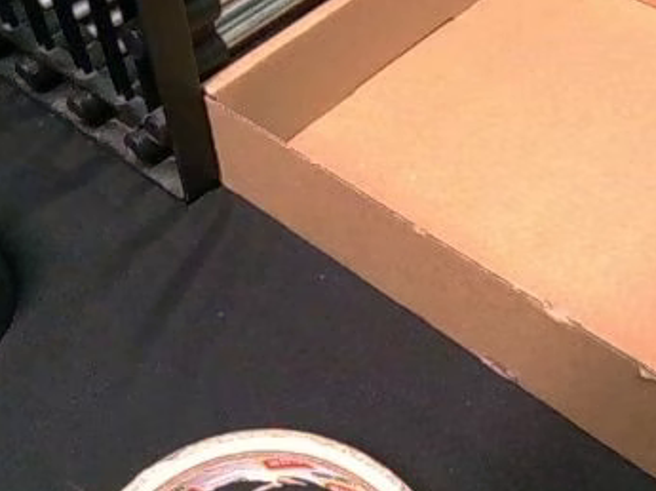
1. How big is the depth gap between the point at (501, 216) and the point at (413, 415)?
(A) 3.7 in
(B) 1.9 in
(B) 1.9 in
2. Distance of the point at (445, 332) from the lens?
(A) 4.8 in
(B) 8.5 in
(C) 2.8 in
(B) 8.5 in
3. How far off is the point at (533, 240) from whoever took this picture?
(A) 4.3 in
(B) 9.5 in
(C) 20.8 in
(B) 9.5 in
4. Nearer to camera: the point at (586, 92), or the point at (137, 356)?
(A) the point at (137, 356)
(B) the point at (586, 92)
(A) the point at (137, 356)
